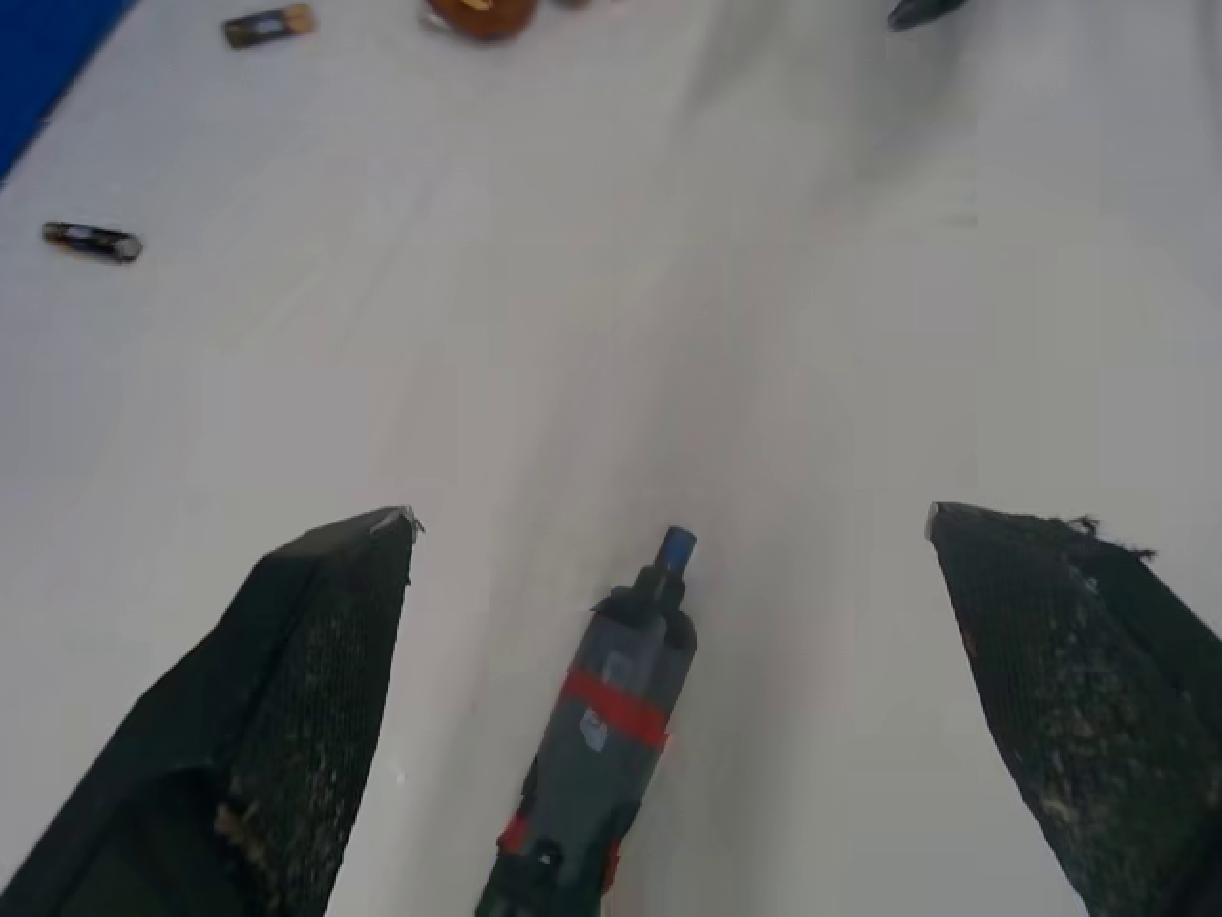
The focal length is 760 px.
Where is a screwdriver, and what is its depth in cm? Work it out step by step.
Location: (606, 757)
Opposite edges: (552, 712), (659, 753)
Size in pixels = √((659 - 552)² + (753 - 712)²) = 115 px
Actual size ≈ 3.2 cm
Depth = focal length × actual size / size in pixels = 760 × 3.2 / 115 = 21.1 cm
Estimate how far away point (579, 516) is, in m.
0.266
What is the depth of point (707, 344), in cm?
28.4
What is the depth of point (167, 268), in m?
0.351
